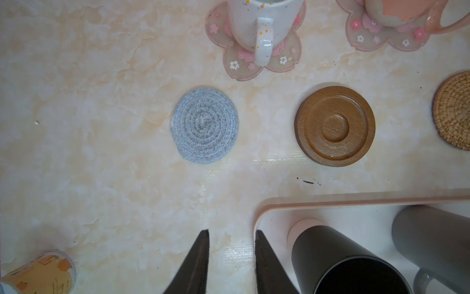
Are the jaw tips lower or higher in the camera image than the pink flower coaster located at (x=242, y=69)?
The jaw tips are lower in the camera image.
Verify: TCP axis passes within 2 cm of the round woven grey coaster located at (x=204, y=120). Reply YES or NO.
NO
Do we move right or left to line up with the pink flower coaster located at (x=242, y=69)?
Measured against the claw, the pink flower coaster located at (x=242, y=69) lies right.
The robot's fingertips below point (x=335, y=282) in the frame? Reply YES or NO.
NO.
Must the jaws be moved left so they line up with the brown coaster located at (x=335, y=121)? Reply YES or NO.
NO
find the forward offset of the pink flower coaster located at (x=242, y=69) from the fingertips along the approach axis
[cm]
The approach depth from the fingertips to the pink flower coaster located at (x=242, y=69) is about 21.3 cm.
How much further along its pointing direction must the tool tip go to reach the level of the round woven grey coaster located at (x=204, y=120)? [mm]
The fingertips would come level with the round woven grey coaster located at (x=204, y=120) after a forward move of 177 mm.
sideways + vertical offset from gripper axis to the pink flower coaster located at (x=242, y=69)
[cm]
In the tool frame, pointing the fingers straight at the pink flower coaster located at (x=242, y=69) calls for a shift of 2.0 cm to the right and 7.0 cm up.
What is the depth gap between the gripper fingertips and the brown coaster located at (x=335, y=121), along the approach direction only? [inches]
The fingertips would come level with the brown coaster located at (x=335, y=121) after a forward move of 6.5 in.
